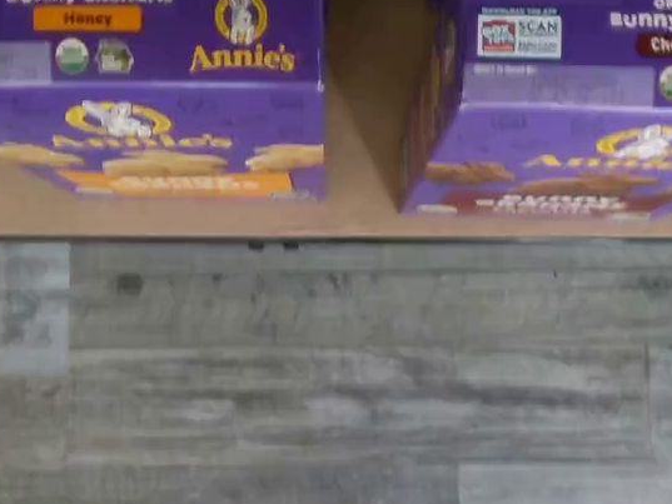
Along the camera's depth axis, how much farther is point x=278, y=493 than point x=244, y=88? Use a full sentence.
Relative to point x=244, y=88, point x=278, y=493 is further back by 24.7 centimeters.
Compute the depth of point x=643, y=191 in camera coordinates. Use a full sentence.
In camera coordinates, point x=643, y=191 has a depth of 33.6 centimeters.
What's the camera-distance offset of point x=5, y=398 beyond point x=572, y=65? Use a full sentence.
The range offset of point x=5, y=398 beyond point x=572, y=65 is 25.2 centimeters.
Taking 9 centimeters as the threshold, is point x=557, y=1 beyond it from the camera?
yes
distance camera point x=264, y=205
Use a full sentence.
Point x=264, y=205 sits 42.7 centimeters from the camera.
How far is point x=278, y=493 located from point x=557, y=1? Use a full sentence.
The distance of point x=278, y=493 from point x=557, y=1 is about 35.1 centimeters.
